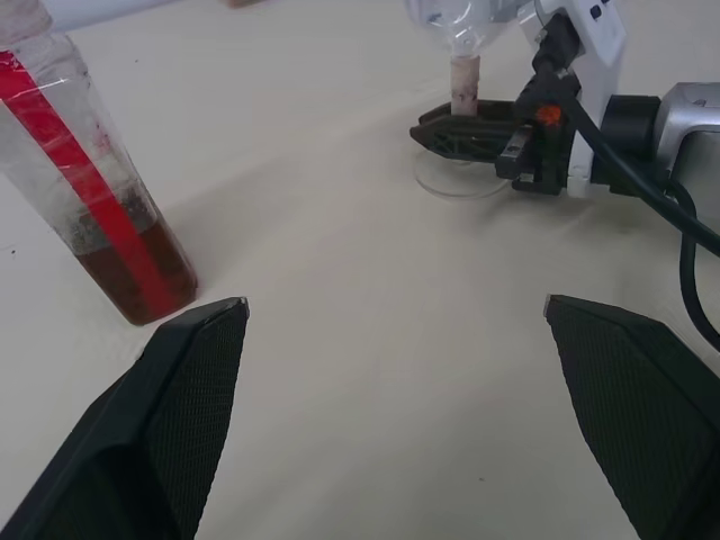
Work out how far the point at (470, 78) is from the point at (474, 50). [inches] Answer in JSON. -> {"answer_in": 0.9}
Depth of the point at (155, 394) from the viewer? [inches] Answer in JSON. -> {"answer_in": 2.4}
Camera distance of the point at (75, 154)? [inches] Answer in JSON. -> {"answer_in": 6.7}
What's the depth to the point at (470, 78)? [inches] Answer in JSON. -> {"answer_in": 9.7}
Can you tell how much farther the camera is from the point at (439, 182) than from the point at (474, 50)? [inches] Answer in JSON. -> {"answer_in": 3.0}
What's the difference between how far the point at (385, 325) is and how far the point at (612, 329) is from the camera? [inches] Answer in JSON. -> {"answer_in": 6.0}
